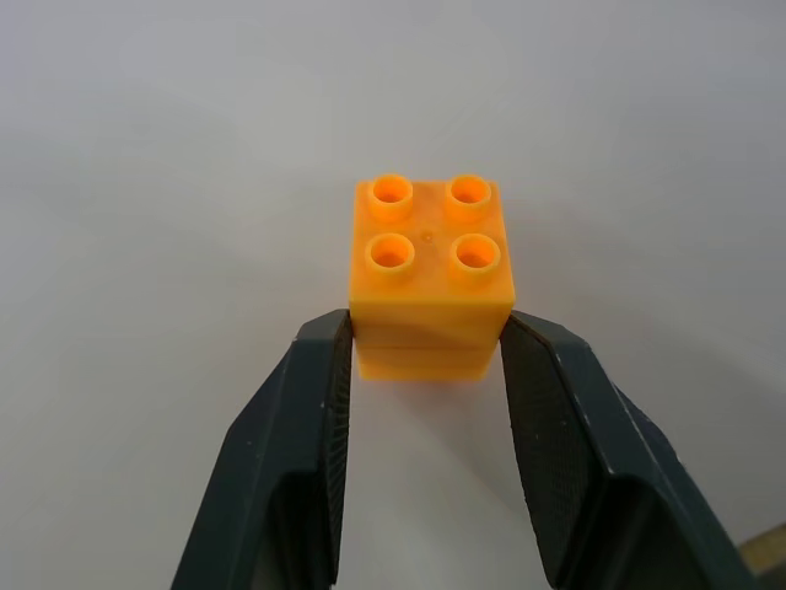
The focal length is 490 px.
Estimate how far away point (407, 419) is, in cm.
9.9
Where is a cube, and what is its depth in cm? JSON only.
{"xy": [431, 277], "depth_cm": 9.3}
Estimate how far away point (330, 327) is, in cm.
8.7
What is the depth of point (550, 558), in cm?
6.9
